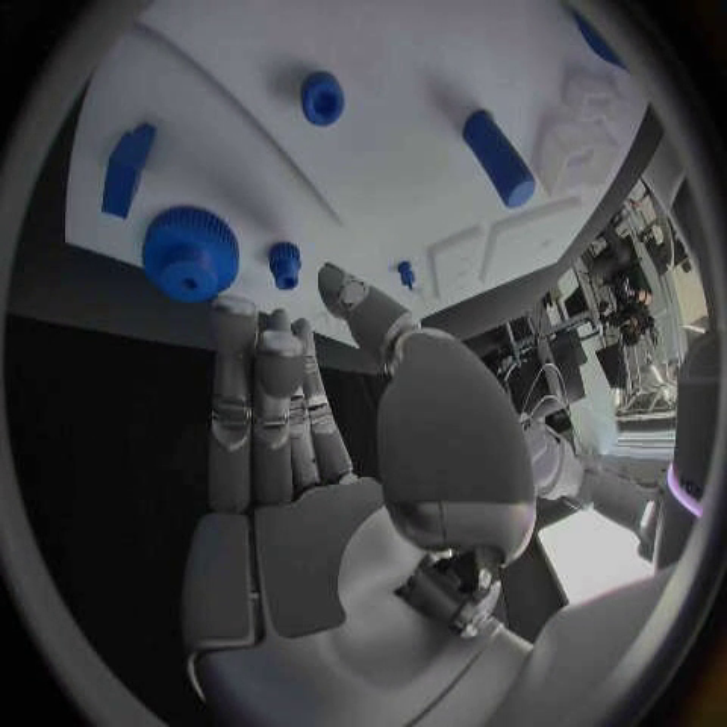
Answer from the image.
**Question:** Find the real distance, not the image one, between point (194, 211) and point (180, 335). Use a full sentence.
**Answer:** The distance from point (194, 211) to point (180, 335) is 15 cm.

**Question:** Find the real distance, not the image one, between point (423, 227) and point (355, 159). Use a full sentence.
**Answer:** The distance from point (423, 227) to point (355, 159) is 8 cm.

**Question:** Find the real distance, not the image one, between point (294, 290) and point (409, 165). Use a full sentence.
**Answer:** The distance from point (294, 290) to point (409, 165) is 12 cm.

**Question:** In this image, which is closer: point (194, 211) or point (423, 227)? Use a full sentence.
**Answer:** Between point (194, 211) and point (423, 227), the one closer to the camera is point (194, 211).

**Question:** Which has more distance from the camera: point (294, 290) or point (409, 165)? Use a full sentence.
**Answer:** Between point (294, 290) and point (409, 165), the one that lies farther from the camera is point (294, 290).

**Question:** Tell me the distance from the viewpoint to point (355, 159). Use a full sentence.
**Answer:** The distance from the camera to point (355, 159) is 8 cm.

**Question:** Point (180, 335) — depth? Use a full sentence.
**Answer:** Point (180, 335) appears at a camera distance of 17 cm.

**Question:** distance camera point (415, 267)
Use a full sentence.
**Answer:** Point (415, 267) has a depth from the camera of 19 cm.

